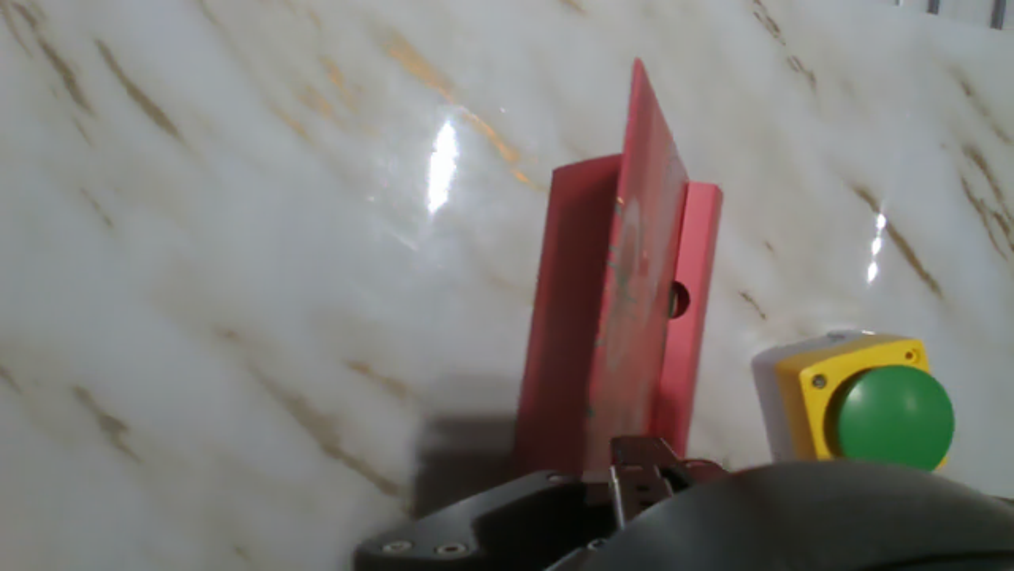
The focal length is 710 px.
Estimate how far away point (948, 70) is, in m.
0.455
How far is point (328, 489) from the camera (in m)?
0.412
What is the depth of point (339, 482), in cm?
41.3
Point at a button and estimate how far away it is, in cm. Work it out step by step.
Position in the image: (892, 411)
Opposite edges: (832, 405), (954, 424)
Apparent size = sqrt((954 - 832)^2 + (424 - 405)^2) = 123 px
Physical size: about 6.0 cm
Distance = focal length * physical size / apparent size = 710 * 6.0 / 123 = 34.6 cm
